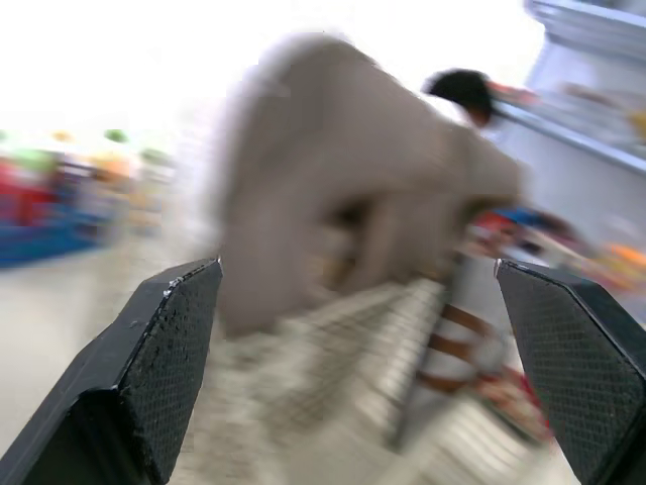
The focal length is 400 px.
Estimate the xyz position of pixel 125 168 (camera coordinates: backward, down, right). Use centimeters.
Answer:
(-49.2, -9.3, -24.8)

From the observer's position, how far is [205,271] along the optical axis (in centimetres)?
9.0

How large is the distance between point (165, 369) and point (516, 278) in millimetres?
80

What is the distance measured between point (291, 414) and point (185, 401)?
0.25 meters

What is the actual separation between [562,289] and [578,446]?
2.8cm

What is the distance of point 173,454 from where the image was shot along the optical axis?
0.232 ft

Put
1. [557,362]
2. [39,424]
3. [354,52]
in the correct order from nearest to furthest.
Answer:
[39,424] < [557,362] < [354,52]

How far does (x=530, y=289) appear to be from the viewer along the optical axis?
8.9 centimetres

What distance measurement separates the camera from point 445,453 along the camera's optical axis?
402mm

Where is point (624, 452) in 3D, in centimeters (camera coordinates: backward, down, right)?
(-6.0, 3.2, 4.6)

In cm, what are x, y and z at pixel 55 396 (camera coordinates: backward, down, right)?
(-5.7, 2.2, -3.9)

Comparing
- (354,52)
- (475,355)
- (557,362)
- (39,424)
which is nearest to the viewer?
(39,424)

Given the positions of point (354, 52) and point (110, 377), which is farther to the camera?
point (354, 52)

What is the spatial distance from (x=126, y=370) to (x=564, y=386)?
77 millimetres

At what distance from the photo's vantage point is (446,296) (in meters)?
0.27

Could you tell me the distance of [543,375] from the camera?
0.271 feet

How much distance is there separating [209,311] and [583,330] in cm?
7.6

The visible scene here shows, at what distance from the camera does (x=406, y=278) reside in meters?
0.28

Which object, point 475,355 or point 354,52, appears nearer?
point 354,52

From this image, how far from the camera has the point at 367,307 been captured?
0.28 m

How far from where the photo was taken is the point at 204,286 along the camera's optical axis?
89mm

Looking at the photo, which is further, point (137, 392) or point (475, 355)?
point (475, 355)
